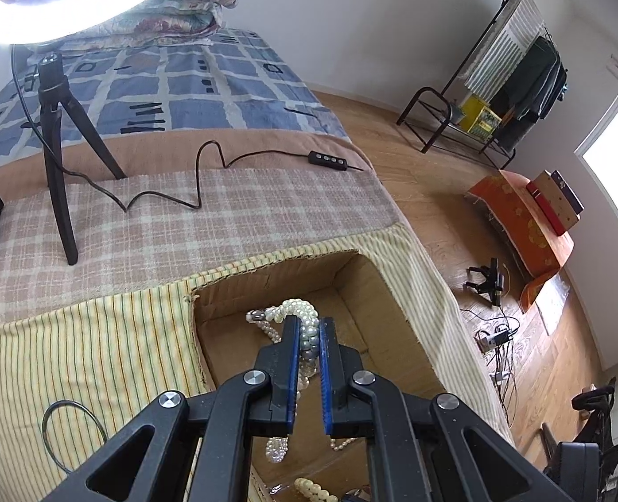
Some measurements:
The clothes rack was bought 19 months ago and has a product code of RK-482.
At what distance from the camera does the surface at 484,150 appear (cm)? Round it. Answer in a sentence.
From the lens, the surface at 484,150 is about 246 centimeters away.
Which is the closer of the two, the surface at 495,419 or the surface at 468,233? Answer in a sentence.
In the depth comparison of the surface at 495,419 and the surface at 468,233, the closer one is the surface at 495,419.
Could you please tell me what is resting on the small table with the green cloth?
The cloth on the small table is actually orange rather than green, and there appear to be some books or boxes on it.
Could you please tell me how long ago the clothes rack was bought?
The clothes rack was bought 19 months ago.
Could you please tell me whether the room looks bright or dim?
Bright and well lit.
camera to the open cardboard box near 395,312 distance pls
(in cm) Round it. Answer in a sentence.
Looking through the camera, the open cardboard box near 395,312 is about 24 centimeters away.
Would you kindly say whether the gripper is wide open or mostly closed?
The gripper is mostly closed, with only a narrow gap between its fingers.
